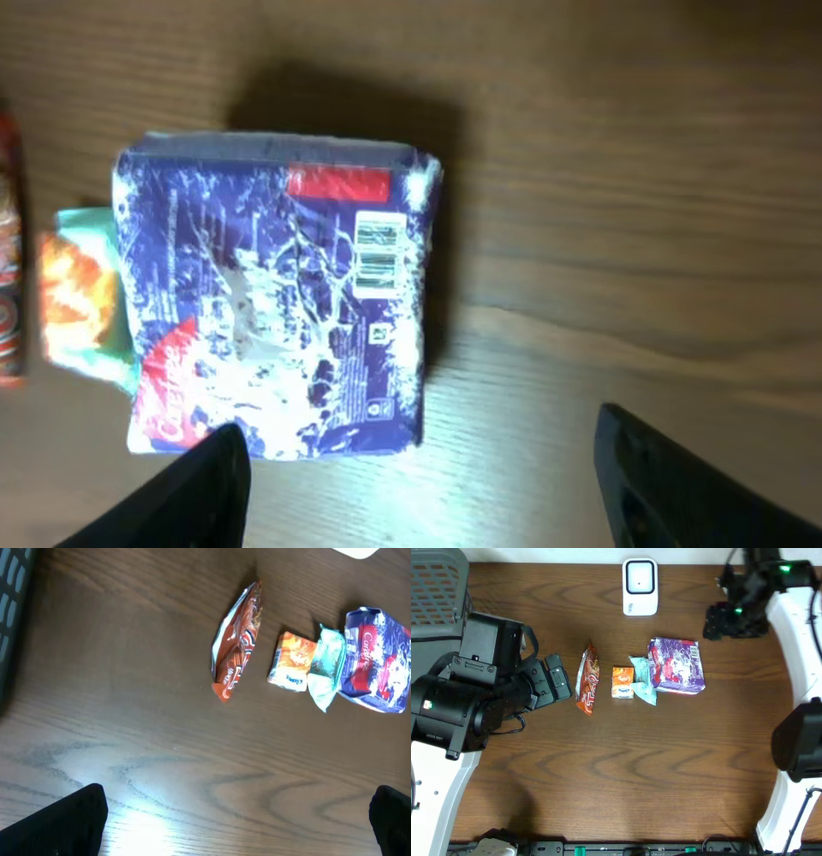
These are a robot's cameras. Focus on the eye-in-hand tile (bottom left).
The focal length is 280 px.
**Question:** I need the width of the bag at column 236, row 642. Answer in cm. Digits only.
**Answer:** 5.5

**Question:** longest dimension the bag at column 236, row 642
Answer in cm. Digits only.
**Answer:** 16.5

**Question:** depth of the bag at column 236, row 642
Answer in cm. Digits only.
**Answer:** 37.5

